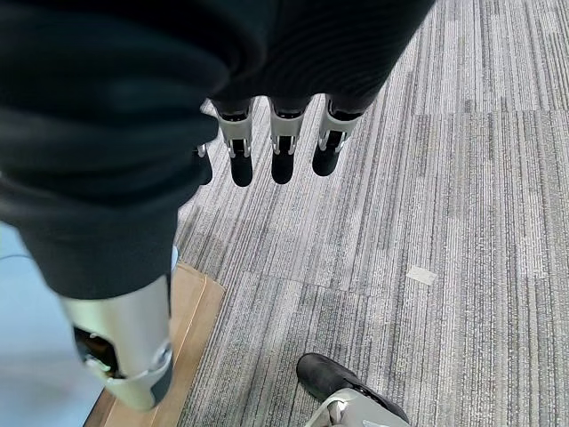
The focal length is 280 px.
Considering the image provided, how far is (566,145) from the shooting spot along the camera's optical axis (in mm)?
563

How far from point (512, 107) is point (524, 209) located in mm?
254

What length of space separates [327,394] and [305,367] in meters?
0.058

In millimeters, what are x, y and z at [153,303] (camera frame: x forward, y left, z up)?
(70, 29, -19)

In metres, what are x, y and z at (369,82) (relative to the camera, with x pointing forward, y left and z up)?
(0.078, -0.027, 0.040)

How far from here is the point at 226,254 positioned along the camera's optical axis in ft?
2.218

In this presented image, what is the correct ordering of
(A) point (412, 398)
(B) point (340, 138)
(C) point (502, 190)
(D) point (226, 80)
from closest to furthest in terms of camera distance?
1. (D) point (226, 80)
2. (B) point (340, 138)
3. (A) point (412, 398)
4. (C) point (502, 190)

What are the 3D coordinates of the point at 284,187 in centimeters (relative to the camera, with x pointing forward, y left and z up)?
(70.9, -3.7, 10.1)

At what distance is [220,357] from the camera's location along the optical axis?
0.580 meters

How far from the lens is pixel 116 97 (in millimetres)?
46

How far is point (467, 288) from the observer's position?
20.43 inches

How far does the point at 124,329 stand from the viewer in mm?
69

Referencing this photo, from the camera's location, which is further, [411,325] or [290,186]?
[290,186]

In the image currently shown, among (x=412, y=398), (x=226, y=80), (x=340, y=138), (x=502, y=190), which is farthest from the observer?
(x=502, y=190)

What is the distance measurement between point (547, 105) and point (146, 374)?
2.896ft

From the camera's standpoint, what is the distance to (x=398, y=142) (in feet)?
2.213

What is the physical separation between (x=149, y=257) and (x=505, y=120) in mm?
817

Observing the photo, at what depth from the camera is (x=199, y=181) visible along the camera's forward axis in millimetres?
67

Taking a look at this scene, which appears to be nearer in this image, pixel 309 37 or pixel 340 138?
pixel 309 37

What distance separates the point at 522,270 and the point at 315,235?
1.242 ft

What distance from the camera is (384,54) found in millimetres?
70

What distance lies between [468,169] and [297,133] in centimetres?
60.8
